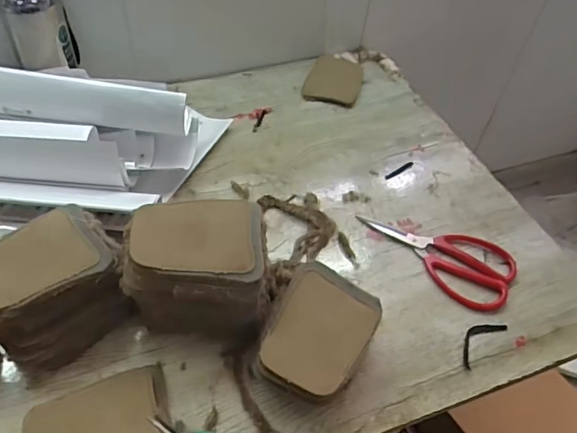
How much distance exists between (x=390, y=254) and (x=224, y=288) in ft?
0.799

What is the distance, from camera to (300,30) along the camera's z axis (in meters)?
0.841

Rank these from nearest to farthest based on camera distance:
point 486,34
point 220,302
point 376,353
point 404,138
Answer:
point 220,302
point 376,353
point 404,138
point 486,34

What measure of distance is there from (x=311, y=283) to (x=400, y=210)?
0.224 metres

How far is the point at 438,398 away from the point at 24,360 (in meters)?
0.405

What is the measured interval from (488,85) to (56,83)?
97.9 centimetres

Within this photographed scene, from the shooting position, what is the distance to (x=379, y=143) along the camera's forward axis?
0.767 metres

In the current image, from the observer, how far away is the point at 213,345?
20.32 inches

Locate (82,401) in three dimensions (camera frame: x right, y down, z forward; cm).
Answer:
(-18.7, 16.8, 44.3)

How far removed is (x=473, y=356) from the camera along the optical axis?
540mm

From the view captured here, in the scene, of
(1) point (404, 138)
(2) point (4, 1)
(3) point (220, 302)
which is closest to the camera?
(3) point (220, 302)

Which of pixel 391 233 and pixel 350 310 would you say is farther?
pixel 391 233

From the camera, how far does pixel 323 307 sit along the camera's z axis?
1.614 feet

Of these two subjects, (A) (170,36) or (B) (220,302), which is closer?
(B) (220,302)

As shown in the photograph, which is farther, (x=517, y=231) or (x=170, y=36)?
(x=170, y=36)

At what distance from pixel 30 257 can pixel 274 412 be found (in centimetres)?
27.6

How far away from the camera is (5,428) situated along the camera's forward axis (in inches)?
17.54

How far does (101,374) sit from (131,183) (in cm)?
24.4

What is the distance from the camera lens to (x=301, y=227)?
637 millimetres

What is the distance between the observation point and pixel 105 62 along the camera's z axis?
0.728 meters

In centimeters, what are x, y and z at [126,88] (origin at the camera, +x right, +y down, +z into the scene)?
(-20.0, -15.7, 60.6)

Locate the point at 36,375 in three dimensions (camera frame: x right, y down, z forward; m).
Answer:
(-0.246, 0.155, 0.475)

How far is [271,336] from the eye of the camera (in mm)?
477
